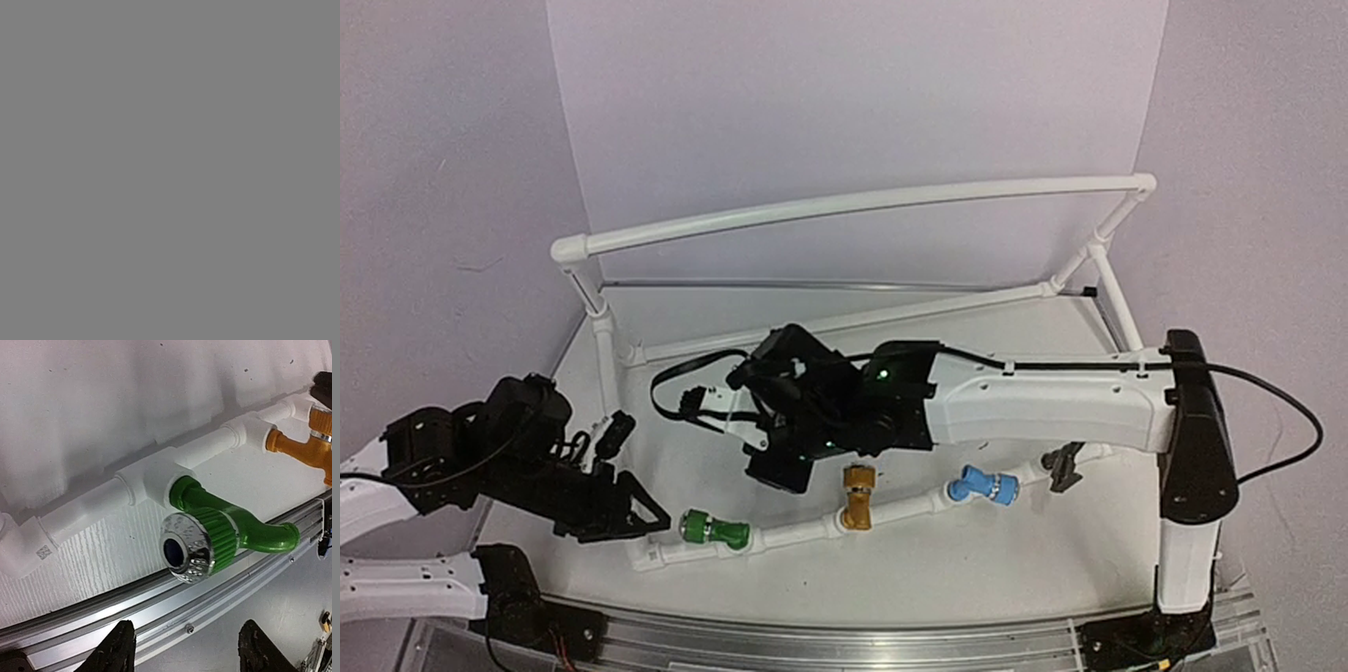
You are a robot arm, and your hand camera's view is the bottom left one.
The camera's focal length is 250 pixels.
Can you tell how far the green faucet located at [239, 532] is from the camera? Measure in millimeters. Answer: 136 millimetres
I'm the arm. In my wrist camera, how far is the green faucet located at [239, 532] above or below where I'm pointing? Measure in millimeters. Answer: 15 millimetres up
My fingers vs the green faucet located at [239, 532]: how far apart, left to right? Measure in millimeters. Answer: 27 millimetres right
